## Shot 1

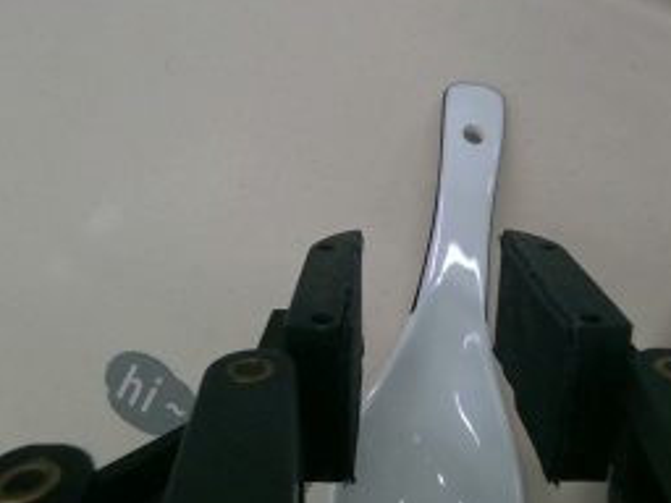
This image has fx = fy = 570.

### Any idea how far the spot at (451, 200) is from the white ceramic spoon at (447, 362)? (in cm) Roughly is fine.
5

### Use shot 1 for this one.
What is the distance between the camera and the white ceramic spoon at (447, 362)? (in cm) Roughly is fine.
12

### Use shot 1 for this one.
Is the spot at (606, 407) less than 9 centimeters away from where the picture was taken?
yes

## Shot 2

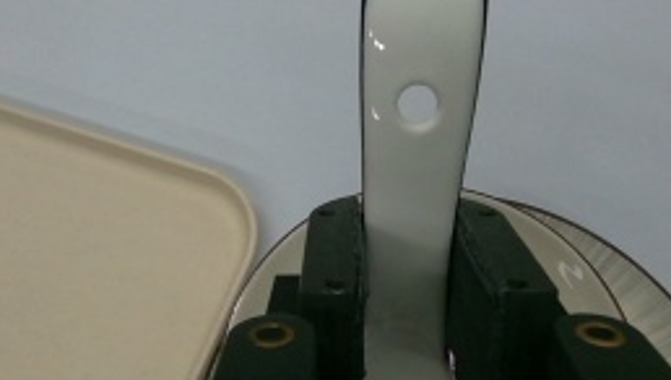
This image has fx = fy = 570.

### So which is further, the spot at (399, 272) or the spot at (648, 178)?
spot at (648, 178)

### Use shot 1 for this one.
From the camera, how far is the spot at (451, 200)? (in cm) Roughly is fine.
15

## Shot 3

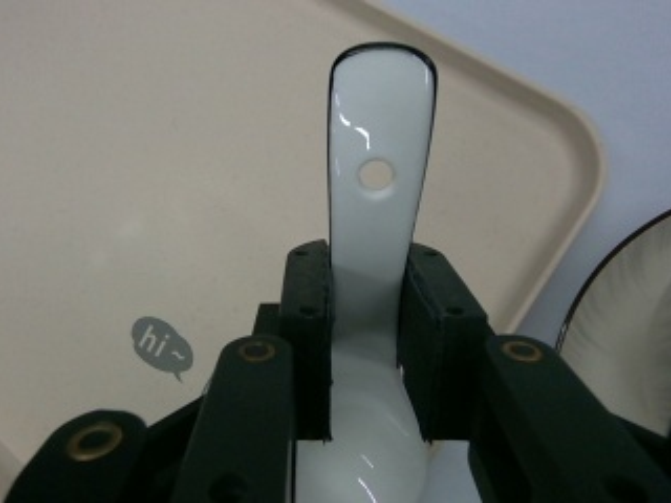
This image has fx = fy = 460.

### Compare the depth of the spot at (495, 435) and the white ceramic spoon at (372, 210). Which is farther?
white ceramic spoon at (372, 210)

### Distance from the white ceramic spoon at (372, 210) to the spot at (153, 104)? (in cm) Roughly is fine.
18

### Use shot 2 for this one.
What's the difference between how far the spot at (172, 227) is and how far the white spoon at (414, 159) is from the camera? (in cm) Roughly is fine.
16

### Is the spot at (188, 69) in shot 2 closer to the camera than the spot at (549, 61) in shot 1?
no

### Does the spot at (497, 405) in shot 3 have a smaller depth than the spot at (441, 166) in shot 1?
yes

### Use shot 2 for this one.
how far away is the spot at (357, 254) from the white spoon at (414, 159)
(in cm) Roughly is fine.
2

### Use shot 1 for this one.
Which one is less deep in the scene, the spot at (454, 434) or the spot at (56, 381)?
spot at (454, 434)

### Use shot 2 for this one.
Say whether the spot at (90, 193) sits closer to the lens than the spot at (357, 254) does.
no

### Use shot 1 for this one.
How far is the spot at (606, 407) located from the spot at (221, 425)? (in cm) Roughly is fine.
5

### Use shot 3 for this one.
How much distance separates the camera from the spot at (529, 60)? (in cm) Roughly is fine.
21

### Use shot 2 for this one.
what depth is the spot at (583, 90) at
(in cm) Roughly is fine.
26

